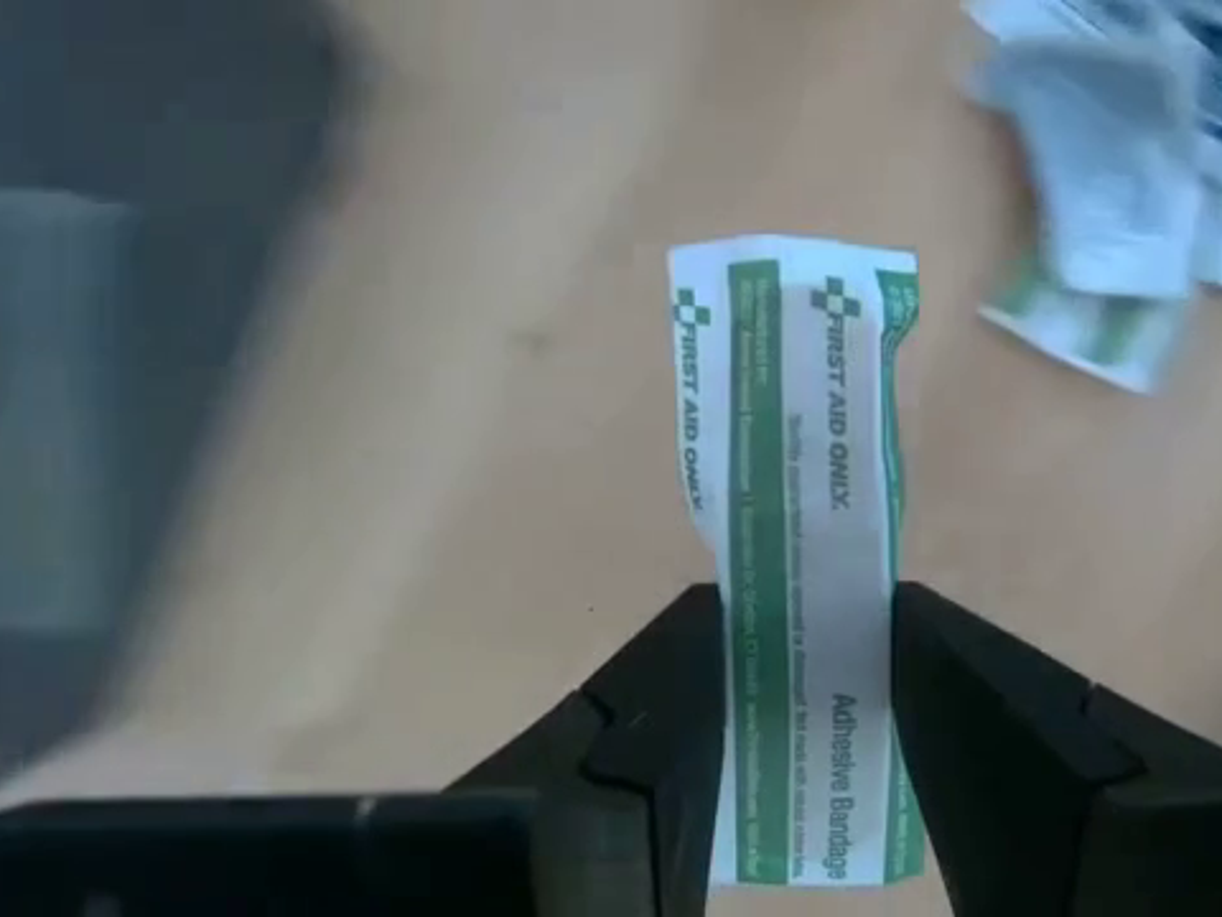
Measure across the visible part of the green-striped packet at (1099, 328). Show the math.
Actual size ~ 3.7 cm
Endpoints: (996, 299), (1175, 349)
Size in the image = sqrt((1175 - 996)**2 + (349 - 299)**2) = 186 px
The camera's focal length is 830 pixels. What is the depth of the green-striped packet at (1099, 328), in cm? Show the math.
Distance = focal length * actual size / size in the image = 830 * 3.7 / 186 = 16.5 cm
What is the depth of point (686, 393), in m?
0.105
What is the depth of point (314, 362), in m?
0.170
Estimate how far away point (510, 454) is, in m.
0.169
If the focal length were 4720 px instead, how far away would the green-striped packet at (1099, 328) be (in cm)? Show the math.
Distance = focal length * actual size / size in the image = 4720 * 3.7 / 186 = 93.9 cm
